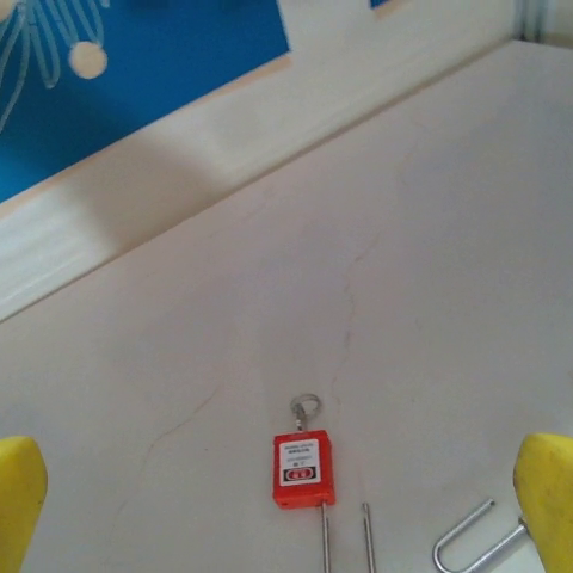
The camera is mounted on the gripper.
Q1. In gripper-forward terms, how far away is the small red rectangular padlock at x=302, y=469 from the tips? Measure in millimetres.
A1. 160 mm.

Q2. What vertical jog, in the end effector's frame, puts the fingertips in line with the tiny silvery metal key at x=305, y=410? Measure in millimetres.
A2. Down 174 mm.

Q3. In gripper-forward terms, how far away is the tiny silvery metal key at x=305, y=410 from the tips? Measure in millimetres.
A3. 219 mm.

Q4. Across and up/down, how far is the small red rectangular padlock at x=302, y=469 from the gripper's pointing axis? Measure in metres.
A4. Right 0.019 m; down 0.174 m.

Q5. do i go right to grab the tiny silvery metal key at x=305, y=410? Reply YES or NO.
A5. YES.

